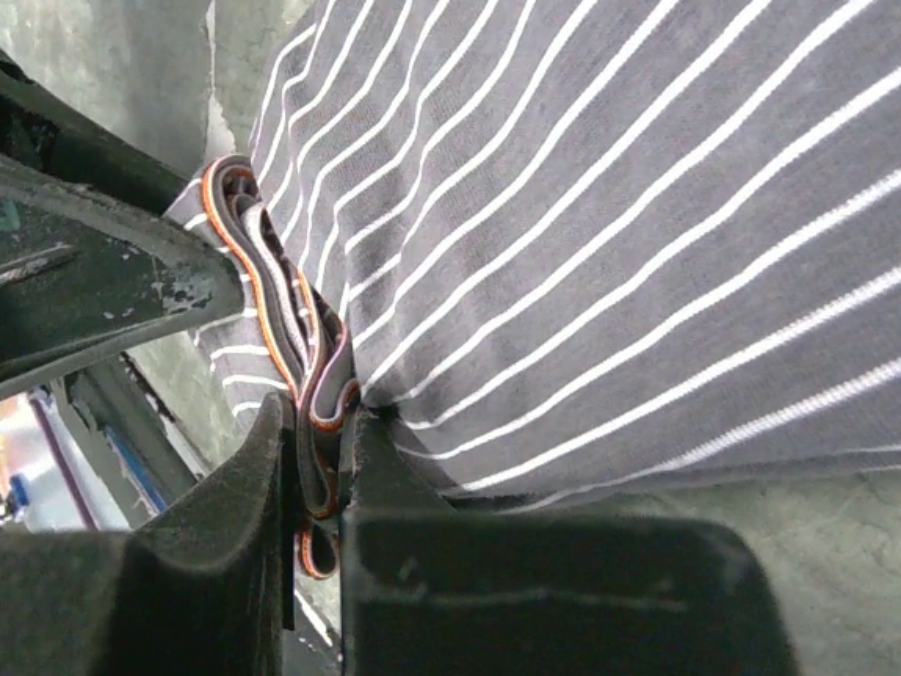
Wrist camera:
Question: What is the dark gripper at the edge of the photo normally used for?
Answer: It is used for grasping and holding objects.

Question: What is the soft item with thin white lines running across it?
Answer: A striped grey garment

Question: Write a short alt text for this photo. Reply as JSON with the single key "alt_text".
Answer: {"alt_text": "Close-up of dark gripper jaws pinching the bunched edge of grey fabric with white stripes"}

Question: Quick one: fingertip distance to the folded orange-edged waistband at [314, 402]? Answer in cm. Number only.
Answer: 1.7

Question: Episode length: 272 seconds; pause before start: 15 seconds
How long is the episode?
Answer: The episode is 272 seconds long.

